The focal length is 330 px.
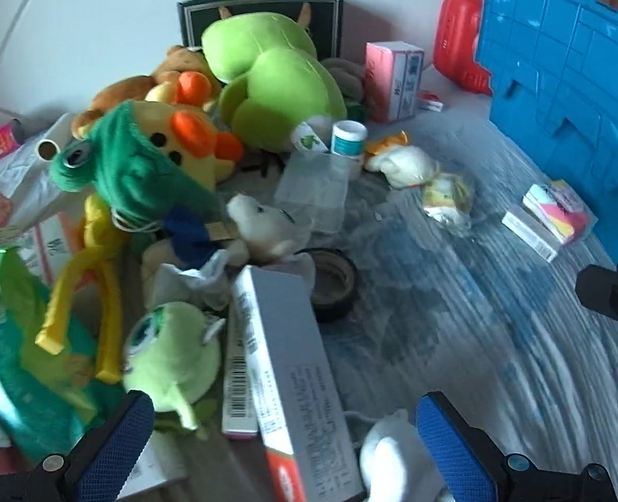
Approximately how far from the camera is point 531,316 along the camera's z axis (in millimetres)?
235

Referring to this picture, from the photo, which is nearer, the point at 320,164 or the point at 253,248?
the point at 253,248

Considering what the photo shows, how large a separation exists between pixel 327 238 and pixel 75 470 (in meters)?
0.24

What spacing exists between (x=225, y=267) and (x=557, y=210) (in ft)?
1.13

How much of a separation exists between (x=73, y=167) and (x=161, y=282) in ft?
0.37

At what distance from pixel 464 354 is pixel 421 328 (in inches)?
1.54

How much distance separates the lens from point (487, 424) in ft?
0.57

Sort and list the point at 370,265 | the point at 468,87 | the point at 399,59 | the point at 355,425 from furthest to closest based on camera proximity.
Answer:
the point at 468,87 > the point at 399,59 > the point at 370,265 > the point at 355,425

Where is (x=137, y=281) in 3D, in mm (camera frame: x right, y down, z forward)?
(-129, 19, 220)

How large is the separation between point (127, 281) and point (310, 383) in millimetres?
157

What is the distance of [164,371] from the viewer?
14.0 centimetres

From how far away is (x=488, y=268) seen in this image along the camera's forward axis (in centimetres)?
26.7

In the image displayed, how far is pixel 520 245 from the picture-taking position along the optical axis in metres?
0.29

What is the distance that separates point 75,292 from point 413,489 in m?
0.23

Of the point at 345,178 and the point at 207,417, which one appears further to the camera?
the point at 345,178

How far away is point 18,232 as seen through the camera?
247 millimetres

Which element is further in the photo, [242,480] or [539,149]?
[539,149]

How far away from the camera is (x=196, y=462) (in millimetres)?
151

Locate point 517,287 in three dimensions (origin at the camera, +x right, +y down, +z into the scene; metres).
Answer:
(0.193, 0.027, 0.255)

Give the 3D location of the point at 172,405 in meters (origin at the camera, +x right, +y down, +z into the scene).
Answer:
(-0.068, 0.075, 0.137)

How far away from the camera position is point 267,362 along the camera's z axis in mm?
152

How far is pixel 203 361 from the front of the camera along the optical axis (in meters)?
0.15

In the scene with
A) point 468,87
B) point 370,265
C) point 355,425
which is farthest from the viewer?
point 468,87
